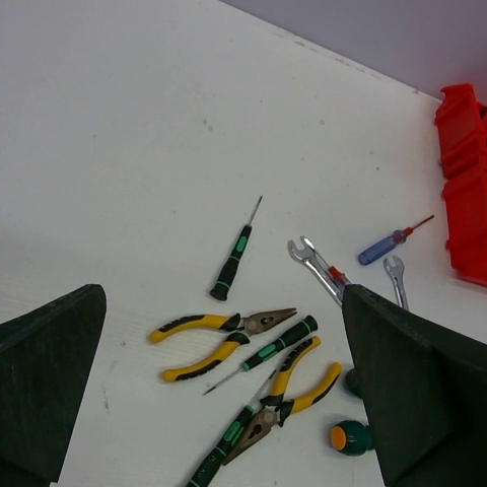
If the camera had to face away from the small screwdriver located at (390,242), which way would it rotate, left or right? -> left
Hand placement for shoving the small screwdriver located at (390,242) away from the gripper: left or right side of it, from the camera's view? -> left
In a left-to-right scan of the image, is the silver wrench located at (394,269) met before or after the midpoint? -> after
